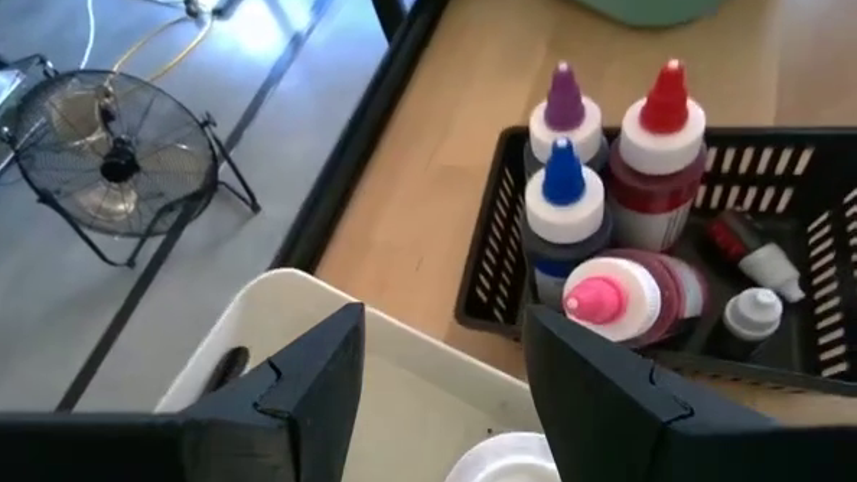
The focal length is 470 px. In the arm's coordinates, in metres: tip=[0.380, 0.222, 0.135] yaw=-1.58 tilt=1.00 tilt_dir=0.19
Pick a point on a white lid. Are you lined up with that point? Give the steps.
White lid: pixel (507, 471)
Where the gripper would land if lowered vertically: (514, 448)
Error right in the image ~ 0.008 m
Error up in the image ~ -0.028 m
Image right, in the arm's axes = (cos(yaw), sin(yaw)) = (cos(-1.58), sin(-1.58)) = (-0.009, -1.000)
Image up, in the arm's axes = (-sin(yaw), cos(yaw)) = (1.000, -0.009)
Move = error right * image right + error up * image up = 0.008 * (-0.009, -1.000) + (-0.028) * (1.000, -0.009) = (-0.028, -0.008) m
New position = tip + move = (0.380, 0.222) + (-0.028, -0.008) = (0.352, 0.214) m
Length of the move = sqrt((-0.028)**2 + (-0.008)**2) = 0.029 m
Lined up (within 0.02 m)? 0.029 >= 0.02, so no
